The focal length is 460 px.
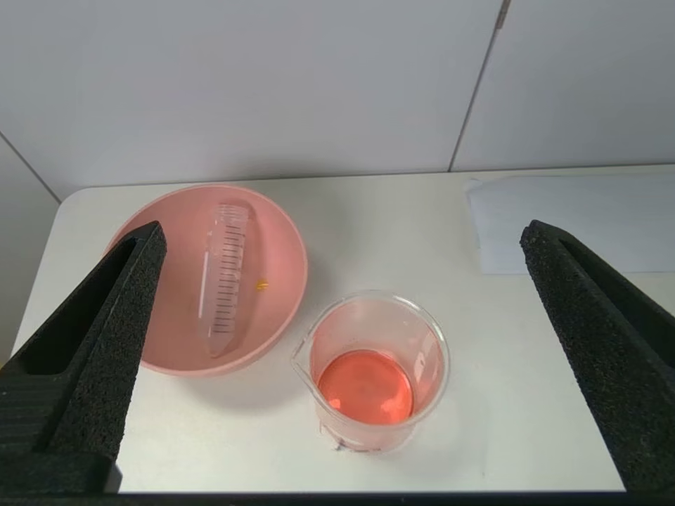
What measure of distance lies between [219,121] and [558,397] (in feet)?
1.131

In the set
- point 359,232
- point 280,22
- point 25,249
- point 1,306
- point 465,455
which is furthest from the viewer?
point 1,306

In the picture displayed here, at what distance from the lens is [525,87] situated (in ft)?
1.218

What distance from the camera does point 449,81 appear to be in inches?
14.17

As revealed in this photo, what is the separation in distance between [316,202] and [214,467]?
24.3cm

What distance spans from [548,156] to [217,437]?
0.387 meters

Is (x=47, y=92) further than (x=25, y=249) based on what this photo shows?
No

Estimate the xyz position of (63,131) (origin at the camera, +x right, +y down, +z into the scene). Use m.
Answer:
(-0.237, -0.105, 0.374)

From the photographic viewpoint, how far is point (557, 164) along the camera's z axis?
45.6 cm

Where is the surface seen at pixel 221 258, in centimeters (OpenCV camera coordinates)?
(-8.9, 0.4, 34.2)

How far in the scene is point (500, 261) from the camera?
400 mm

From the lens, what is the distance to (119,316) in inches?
3.40

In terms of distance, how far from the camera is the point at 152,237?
0.357 feet

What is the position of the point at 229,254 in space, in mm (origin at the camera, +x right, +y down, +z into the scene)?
(-84, 1, 345)

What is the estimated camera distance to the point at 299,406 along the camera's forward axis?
343mm

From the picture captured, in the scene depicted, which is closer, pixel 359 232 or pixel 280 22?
pixel 280 22

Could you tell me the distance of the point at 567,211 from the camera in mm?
425

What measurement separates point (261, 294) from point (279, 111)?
15.4cm

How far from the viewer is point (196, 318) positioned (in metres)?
0.368

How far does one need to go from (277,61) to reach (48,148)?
22.7cm

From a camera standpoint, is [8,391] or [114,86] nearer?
[8,391]

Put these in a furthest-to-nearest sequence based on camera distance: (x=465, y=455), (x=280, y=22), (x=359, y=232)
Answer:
(x=359, y=232) → (x=465, y=455) → (x=280, y=22)

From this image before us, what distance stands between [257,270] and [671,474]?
1.095 feet
